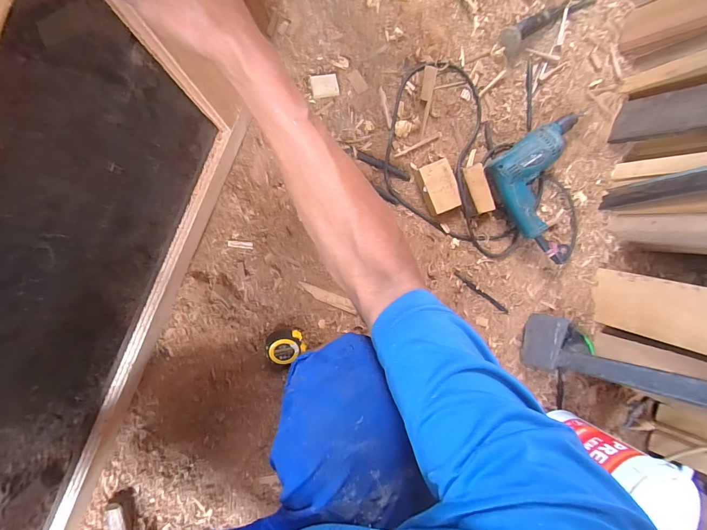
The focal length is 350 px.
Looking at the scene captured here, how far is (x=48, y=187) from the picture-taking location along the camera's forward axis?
302mm

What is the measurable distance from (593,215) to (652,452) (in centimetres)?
54.1

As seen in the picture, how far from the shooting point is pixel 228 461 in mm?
655

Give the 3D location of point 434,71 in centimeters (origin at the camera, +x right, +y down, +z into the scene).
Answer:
(15.8, -37.5, 68.4)

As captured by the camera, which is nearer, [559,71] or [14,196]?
[14,196]

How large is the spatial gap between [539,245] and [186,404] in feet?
2.365

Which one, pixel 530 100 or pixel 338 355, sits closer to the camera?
pixel 338 355

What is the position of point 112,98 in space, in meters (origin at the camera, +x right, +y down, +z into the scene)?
(-0.226, -0.156, 0.331)

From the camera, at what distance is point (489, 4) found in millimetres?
702

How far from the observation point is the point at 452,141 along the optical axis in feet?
2.332

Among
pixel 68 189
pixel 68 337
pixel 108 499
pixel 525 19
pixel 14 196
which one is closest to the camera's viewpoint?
pixel 14 196

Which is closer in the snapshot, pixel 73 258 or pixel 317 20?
pixel 73 258

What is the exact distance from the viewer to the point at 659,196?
614mm

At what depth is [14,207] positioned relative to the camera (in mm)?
280

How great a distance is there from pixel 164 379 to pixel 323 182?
1.731 feet

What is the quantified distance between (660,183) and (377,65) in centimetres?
54.9

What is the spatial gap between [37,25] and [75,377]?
610 mm

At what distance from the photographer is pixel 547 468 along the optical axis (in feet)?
0.629

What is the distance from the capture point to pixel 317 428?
11.03 inches

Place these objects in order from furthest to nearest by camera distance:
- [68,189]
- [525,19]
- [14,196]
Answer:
[525,19]
[68,189]
[14,196]

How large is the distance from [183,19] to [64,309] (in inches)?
12.67

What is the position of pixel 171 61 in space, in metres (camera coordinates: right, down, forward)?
(-0.199, -0.223, 0.386)

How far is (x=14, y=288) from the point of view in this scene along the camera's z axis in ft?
1.025
